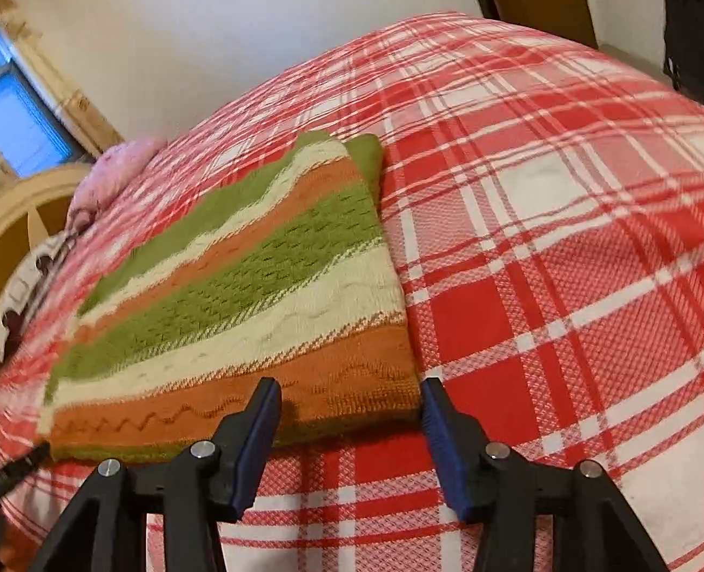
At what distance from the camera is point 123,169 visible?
3.880 feet

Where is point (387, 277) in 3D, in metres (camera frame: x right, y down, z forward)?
(0.016, -0.004, 0.146)

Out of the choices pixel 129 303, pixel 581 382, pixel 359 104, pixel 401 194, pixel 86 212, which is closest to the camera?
pixel 581 382

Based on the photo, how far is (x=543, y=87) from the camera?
227 millimetres

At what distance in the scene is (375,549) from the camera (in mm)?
89

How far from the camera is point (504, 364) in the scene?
0.116 meters

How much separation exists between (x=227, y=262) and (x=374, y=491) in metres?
0.174

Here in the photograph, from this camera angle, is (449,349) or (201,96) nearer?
(449,349)

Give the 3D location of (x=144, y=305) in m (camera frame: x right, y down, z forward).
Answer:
(-0.181, 0.015, 0.249)

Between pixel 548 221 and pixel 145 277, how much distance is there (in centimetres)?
33.6

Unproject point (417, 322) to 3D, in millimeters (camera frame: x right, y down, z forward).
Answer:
(29, 16, 145)

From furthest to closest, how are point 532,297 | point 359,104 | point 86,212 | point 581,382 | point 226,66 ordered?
point 226,66
point 86,212
point 359,104
point 532,297
point 581,382

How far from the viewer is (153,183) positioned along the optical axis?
771mm

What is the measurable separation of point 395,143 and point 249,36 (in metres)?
2.128

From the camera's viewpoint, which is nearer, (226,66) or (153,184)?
(153,184)

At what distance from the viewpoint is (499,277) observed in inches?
5.50

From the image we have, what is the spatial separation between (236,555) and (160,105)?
8.509 feet

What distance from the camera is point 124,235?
1.862 feet

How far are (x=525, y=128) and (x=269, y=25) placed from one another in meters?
2.171

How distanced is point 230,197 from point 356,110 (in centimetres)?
18.7

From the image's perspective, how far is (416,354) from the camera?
5.35 inches

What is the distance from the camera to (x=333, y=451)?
0.122 meters

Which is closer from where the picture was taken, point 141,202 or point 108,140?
point 141,202
